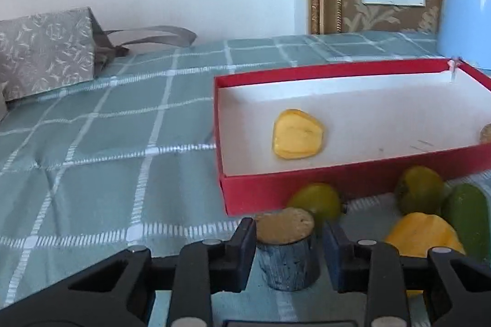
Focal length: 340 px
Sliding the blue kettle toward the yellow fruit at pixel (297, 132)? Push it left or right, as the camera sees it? Left.
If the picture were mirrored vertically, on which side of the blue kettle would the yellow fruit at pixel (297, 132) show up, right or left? Left.
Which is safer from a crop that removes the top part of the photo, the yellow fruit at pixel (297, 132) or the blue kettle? The yellow fruit.
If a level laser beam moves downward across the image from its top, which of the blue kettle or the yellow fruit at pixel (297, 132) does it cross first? The blue kettle.
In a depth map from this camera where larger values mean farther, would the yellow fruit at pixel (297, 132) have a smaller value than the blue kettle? Yes.
